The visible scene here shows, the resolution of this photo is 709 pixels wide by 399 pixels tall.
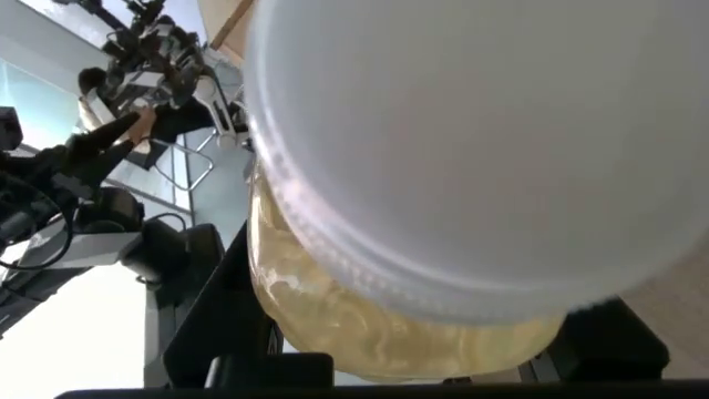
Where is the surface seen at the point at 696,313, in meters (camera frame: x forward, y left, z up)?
(0.298, -0.286, -0.095)

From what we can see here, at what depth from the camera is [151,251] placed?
609 millimetres

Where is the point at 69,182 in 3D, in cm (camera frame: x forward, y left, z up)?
(48.2, 37.7, 2.2)

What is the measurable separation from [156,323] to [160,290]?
0.068 metres

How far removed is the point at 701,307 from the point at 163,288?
0.711 metres

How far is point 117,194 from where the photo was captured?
0.570 meters

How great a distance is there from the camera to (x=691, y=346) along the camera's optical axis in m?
0.290

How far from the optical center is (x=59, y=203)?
1.603 feet

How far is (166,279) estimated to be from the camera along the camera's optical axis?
0.638 metres

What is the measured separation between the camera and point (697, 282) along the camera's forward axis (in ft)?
1.003

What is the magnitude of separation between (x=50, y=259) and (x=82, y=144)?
0.170 meters

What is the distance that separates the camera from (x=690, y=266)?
1.029 feet

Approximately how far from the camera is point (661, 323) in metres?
0.308

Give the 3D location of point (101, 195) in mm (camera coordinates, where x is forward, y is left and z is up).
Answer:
(532, 369, 4)

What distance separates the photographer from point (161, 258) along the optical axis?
621 mm

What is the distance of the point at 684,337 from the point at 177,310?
0.634m
